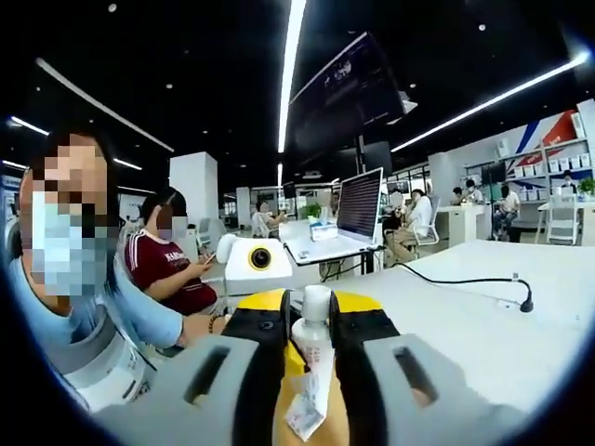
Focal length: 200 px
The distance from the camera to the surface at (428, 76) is 2.12m.
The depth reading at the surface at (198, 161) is 4.45m.
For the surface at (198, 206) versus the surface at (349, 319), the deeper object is the surface at (198, 206).
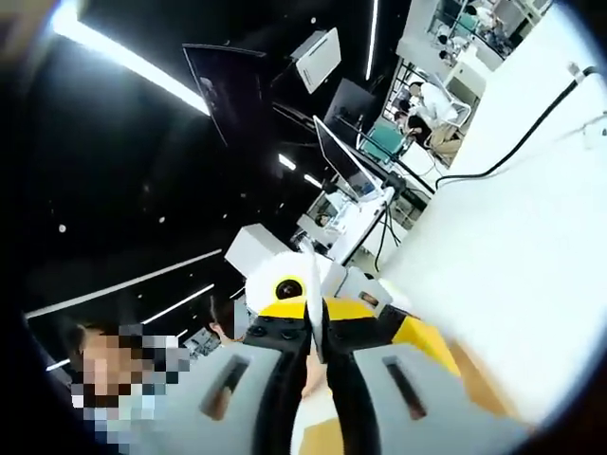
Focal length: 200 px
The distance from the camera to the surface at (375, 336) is 0.07m.
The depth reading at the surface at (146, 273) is 2.72m.
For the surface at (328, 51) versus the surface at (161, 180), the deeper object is the surface at (328, 51).
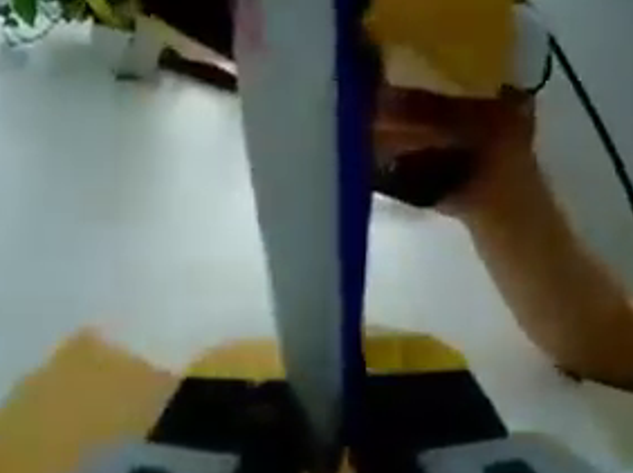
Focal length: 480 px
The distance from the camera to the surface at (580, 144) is 2.10m.
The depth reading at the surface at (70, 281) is 0.28m.
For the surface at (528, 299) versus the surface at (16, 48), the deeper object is the surface at (16, 48).
